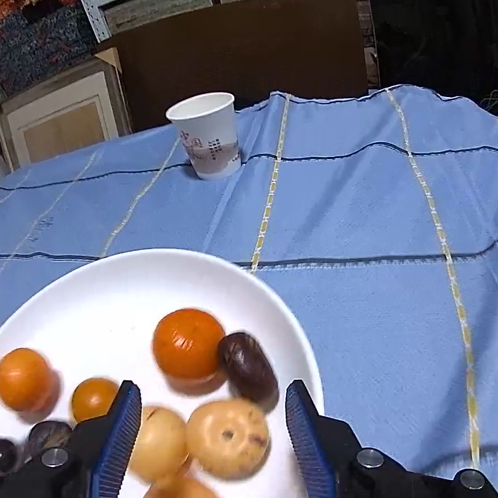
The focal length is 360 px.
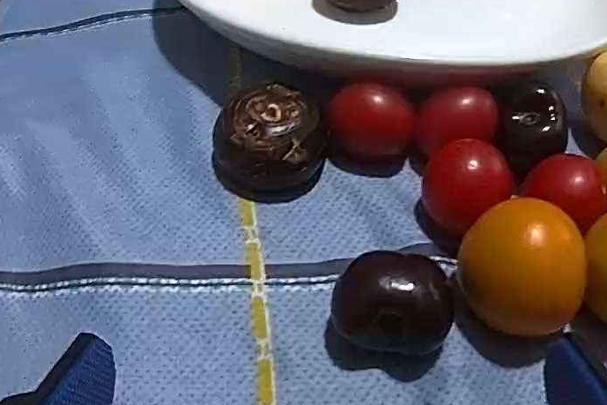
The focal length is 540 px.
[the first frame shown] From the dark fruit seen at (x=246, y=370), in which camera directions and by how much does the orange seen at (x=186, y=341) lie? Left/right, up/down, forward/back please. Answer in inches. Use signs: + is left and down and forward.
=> 1.2, -0.5, 0.9
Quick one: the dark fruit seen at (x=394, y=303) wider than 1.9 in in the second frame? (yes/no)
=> No
